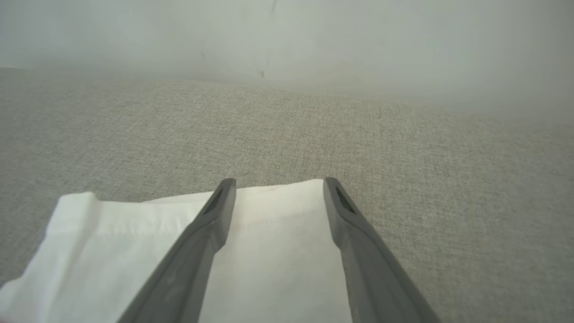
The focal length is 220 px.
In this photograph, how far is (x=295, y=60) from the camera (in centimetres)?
27.3

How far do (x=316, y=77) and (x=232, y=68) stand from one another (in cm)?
11.7

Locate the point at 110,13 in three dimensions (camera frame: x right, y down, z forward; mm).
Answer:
(-224, -187, 267)

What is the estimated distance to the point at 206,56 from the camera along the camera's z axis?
0.296 meters

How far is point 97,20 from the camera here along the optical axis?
0.913ft

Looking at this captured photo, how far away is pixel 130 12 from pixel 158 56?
0.193 feet

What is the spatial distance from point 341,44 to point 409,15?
0.068 metres

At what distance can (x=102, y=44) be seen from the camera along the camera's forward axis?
30.7 centimetres

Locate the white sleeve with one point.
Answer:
(89, 233)

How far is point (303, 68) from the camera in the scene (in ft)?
0.918

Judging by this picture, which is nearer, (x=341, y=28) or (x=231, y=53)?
(x=341, y=28)

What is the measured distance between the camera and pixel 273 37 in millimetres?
255

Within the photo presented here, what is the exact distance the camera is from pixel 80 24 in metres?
0.287

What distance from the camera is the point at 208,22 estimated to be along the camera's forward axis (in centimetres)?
25.6

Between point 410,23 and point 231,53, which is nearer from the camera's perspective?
point 410,23

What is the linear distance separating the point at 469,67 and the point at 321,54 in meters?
0.162

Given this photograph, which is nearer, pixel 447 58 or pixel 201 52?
pixel 447 58

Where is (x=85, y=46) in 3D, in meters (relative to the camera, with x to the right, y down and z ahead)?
(-0.302, -0.172, 0.317)
